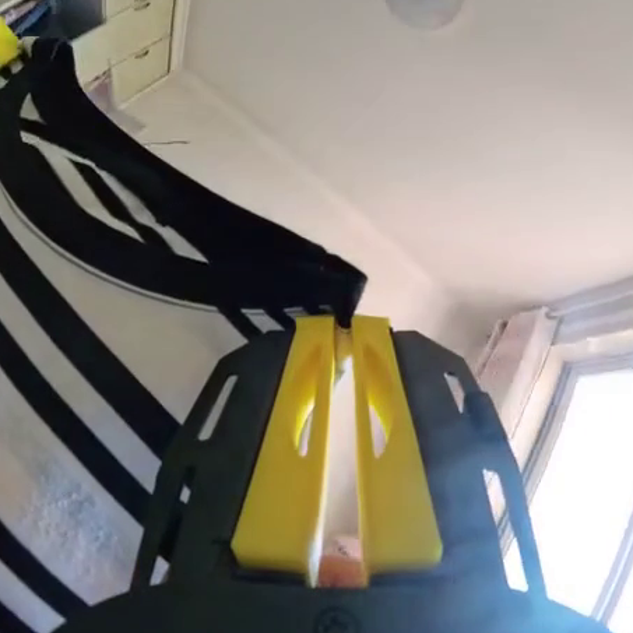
distance the spot at (x=70, y=23) and the spot at (x=391, y=542)
1) 1.49 m
2) 2.66 m
2)
what's the real distance the spot at (x=207, y=132) to the spot at (x=106, y=104)
1) 1.25 m
2) 0.46 m
3) 0.76 m
3)
Is the spot at (x=391, y=542) at a shallower depth than the spot at (x=220, y=139)?
1) No
2) Yes
2)
From the camera, how far is the spot at (x=207, y=132)?
1) 8.95 m
2) 2.65 m
3) 16.42 m
4) 4.87 m
2)
Where along the depth axis is the spot at (x=259, y=595), counting from the camera?
1) 0.05 m
2) 0.08 m
1)
From where the camera stands, is the spot at (x=278, y=545) or the spot at (x=70, y=23) closer?
1) the spot at (x=70, y=23)
2) the spot at (x=278, y=545)
2)
